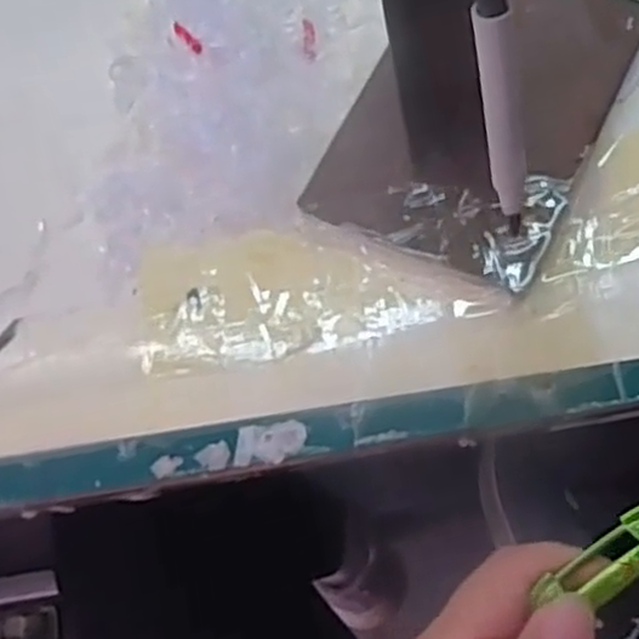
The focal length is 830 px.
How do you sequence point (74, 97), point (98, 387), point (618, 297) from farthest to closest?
point (74, 97)
point (98, 387)
point (618, 297)

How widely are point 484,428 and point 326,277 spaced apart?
8.9 cm

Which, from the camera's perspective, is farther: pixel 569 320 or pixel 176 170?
pixel 176 170

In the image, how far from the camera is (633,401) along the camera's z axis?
307mm

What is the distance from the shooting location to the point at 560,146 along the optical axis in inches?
12.85

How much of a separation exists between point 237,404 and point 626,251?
16.7 cm

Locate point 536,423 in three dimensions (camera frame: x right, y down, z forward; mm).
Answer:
(84, 40, 315)

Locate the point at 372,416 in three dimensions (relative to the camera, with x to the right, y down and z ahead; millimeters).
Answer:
(22, 37, 326)

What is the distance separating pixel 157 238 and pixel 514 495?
545mm

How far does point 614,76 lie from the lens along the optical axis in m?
0.340

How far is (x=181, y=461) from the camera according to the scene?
13.16 inches

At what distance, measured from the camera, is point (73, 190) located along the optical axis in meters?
0.377

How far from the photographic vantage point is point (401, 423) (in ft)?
1.061

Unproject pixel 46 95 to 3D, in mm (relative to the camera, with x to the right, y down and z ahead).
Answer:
(-121, -102, 397)

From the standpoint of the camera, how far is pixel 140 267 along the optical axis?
361 mm

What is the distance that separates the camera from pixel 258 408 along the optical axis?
1.106 ft

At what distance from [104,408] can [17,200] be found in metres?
0.101

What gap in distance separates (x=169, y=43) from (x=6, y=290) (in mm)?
129

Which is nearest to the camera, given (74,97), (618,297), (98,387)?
(618,297)

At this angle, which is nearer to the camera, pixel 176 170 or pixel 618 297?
pixel 618 297

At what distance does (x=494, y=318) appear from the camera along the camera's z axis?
323mm

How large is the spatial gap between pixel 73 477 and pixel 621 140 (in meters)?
0.258

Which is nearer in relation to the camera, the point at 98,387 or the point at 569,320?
the point at 569,320
